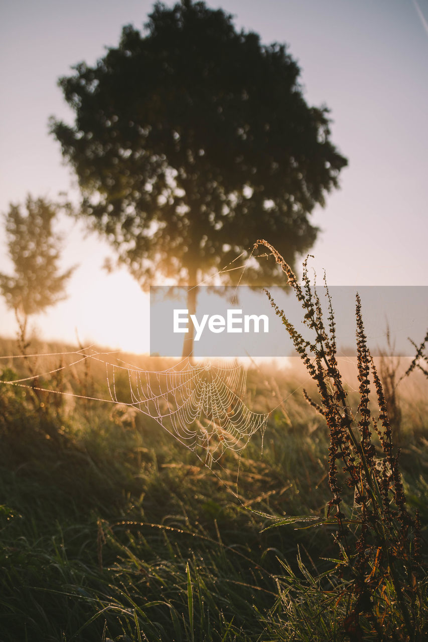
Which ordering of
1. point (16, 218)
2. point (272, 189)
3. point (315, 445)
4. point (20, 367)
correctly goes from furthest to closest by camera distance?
point (16, 218) → point (272, 189) → point (20, 367) → point (315, 445)

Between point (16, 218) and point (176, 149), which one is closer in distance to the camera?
point (176, 149)

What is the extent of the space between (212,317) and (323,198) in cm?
1143

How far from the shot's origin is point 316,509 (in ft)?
7.57

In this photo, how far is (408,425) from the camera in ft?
12.6

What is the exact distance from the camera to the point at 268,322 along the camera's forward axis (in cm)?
258

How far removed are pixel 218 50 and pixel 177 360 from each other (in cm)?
1075

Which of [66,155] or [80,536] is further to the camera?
[66,155]

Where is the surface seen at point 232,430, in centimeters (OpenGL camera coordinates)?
(18, -106, -327)

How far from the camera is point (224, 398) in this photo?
4273 mm

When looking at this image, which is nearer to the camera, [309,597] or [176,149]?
[309,597]

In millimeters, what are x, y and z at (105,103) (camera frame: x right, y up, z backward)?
(-3808, 7660, -11898)

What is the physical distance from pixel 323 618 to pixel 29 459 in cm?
300

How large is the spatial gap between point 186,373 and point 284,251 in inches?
320

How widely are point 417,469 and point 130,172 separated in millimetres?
12374

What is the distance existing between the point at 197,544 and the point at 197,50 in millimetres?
14360

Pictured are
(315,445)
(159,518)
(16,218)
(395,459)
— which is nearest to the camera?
(395,459)

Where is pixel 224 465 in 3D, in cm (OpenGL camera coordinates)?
(10, -131, -308)

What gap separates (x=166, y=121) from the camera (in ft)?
35.8

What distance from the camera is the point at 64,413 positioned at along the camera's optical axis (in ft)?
12.1

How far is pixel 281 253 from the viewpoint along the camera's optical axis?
38.3 feet

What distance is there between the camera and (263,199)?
1205cm

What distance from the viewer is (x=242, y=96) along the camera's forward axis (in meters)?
11.8
